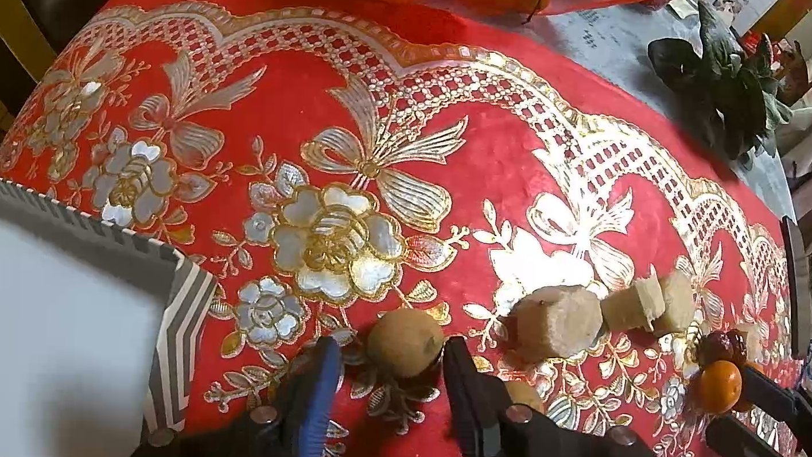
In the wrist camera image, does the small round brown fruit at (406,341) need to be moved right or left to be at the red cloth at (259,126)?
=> left
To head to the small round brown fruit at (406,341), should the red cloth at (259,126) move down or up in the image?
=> down
